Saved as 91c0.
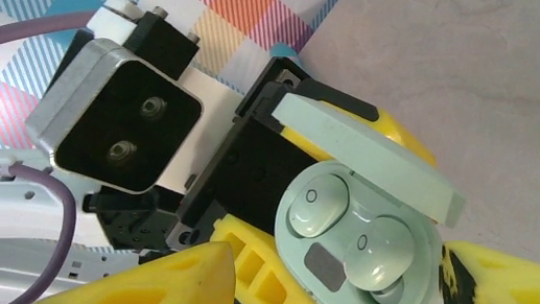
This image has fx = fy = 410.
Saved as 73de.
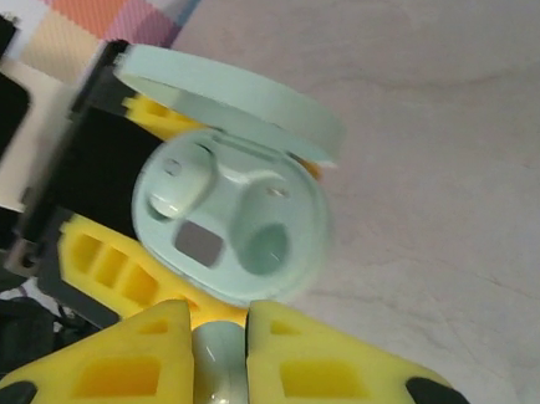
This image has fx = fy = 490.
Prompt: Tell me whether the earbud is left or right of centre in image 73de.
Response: Left

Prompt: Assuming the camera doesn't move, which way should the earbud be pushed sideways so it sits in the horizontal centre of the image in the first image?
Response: Left

